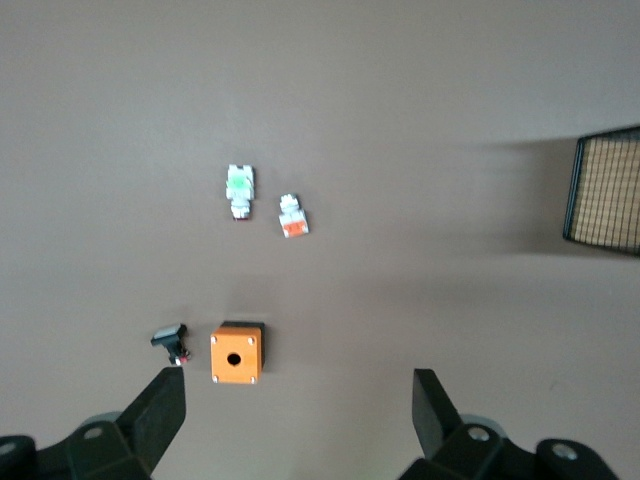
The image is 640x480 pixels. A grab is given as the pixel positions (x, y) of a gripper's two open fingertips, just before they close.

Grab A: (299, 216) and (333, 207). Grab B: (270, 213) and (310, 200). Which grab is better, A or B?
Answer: B

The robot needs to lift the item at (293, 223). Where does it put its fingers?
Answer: [[276, 220], [309, 208]]

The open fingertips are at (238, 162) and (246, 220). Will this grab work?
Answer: Yes

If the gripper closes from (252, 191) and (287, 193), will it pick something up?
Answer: No

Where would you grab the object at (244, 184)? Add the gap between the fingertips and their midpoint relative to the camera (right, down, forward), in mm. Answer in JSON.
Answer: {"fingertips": [[223, 191], [261, 192]], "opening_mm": 59, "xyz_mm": [-127, -82, 608]}

